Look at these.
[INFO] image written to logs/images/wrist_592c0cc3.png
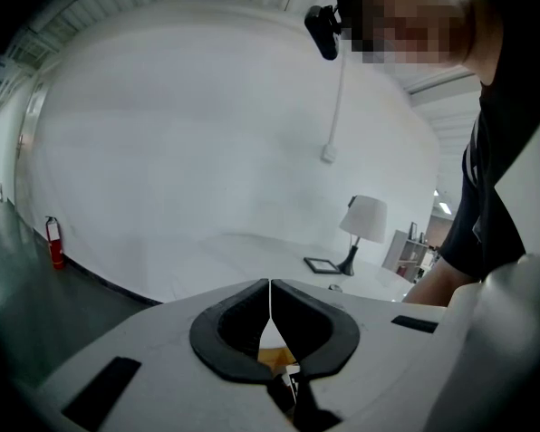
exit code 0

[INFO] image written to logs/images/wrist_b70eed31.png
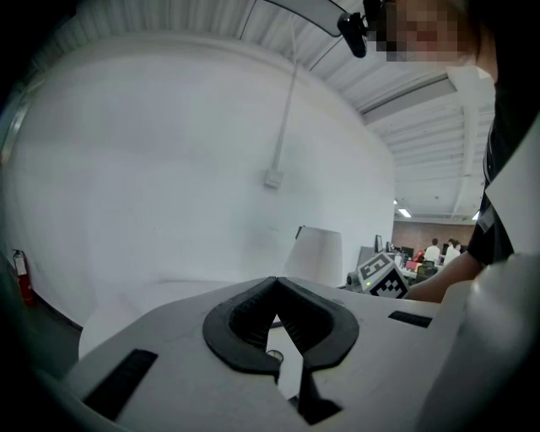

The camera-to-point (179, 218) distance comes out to 19.9 inches.
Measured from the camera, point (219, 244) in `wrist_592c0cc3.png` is 21.5 inches away.
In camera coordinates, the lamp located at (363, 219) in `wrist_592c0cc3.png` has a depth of 19.5 inches.
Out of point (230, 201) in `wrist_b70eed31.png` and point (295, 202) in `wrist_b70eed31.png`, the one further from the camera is point (295, 202) in `wrist_b70eed31.png`.
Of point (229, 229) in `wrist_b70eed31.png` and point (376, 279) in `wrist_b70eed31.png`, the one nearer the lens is point (376, 279) in `wrist_b70eed31.png`.
